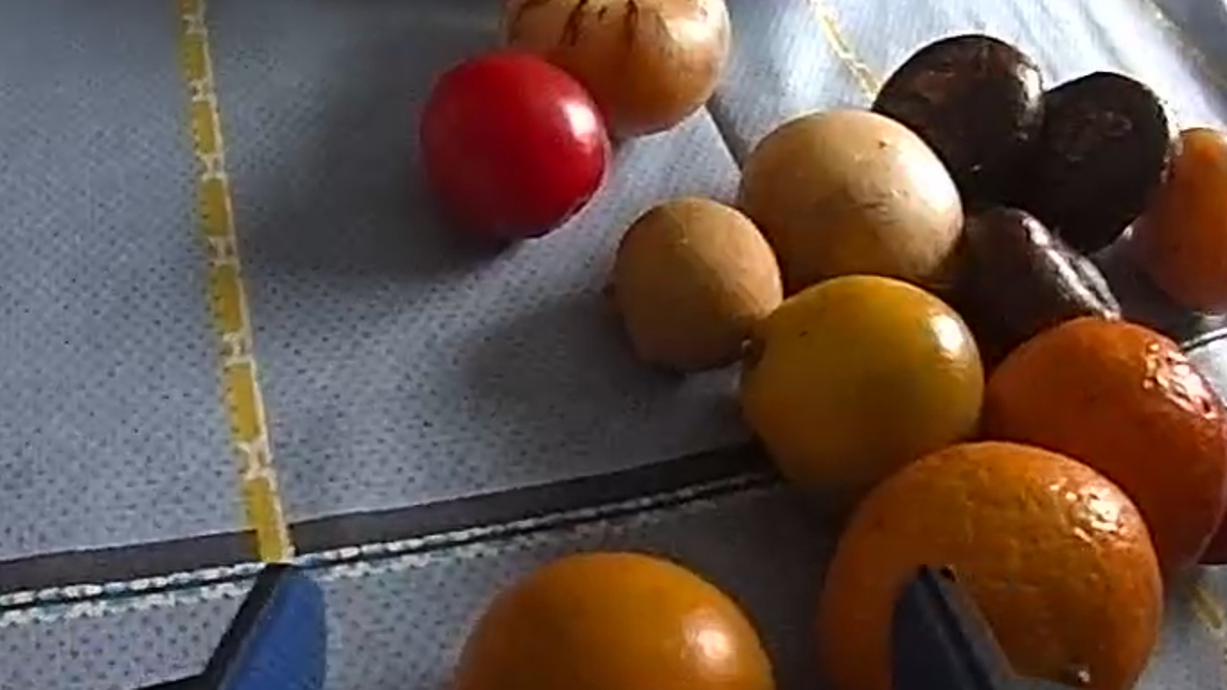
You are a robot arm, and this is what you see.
Query: For my lab report, what is the width of the small red tomato near (516,153)?
Result: 30 mm
